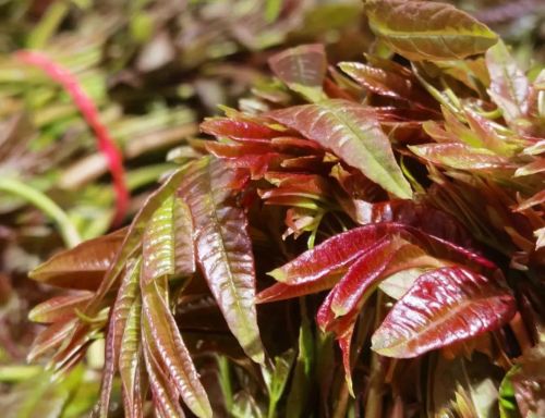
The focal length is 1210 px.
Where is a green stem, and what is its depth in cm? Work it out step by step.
Pixel: (226, 381)
Endpoints: (221, 356), (230, 410)
Span in pixels = √((230 - 221)² + (410 - 356)²) = 55 px
True span ≈ 1.8 cm
Depth = focal length × true span / span in pixels = 1210 × 1.8 / 55 = 39.6 cm
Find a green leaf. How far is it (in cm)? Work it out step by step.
Pixel: (225, 247)
Endpoints: (203, 158), (255, 360)
Span in pixels = √((255 - 203)² + (360 - 158)²) = 209 px
True span ≈ 6.3 cm
Depth = focal length × true span / span in pixels = 1210 × 6.3 / 209 = 36.5 cm
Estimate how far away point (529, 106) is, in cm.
38.6
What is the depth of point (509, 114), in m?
0.384
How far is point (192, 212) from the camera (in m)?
0.373
